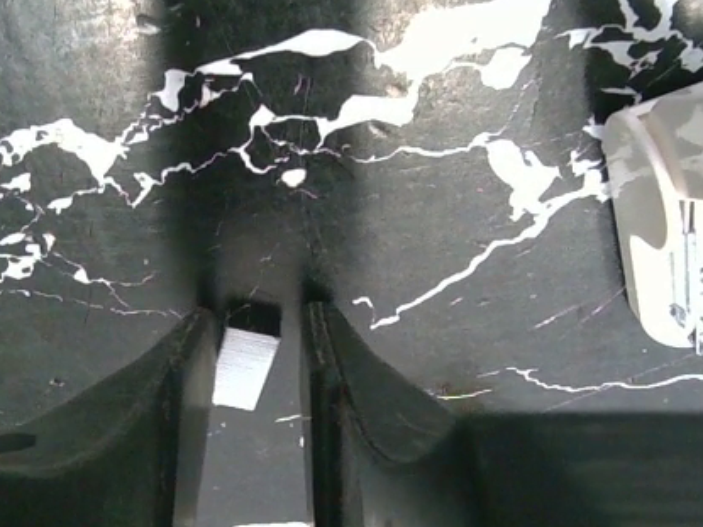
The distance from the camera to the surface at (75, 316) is 14.6 cm.
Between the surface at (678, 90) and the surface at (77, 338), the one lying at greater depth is the surface at (77, 338).
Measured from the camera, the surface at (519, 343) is 16.1 cm away.
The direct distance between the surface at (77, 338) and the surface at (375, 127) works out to 8.4 cm.
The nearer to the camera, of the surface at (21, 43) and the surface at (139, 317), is the surface at (21, 43).
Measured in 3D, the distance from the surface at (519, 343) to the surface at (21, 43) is 12.3 cm.
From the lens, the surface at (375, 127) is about 12.5 cm away.
